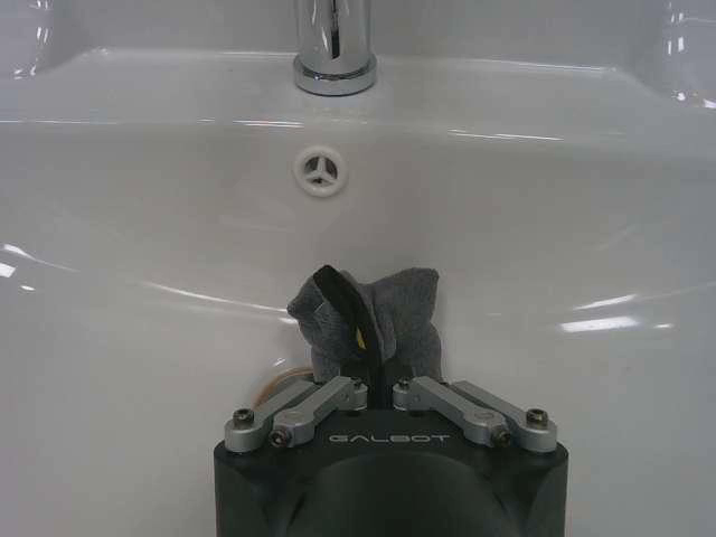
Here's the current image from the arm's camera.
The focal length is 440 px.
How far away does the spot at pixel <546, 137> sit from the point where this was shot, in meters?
0.226 meters
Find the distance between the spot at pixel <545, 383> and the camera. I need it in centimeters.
24.8 centimeters
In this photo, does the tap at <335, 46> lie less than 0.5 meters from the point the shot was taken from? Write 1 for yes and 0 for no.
1
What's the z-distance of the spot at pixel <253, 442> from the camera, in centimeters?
11.4 centimeters
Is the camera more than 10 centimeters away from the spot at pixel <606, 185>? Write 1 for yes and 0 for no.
1
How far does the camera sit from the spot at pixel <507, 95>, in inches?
10.1 inches
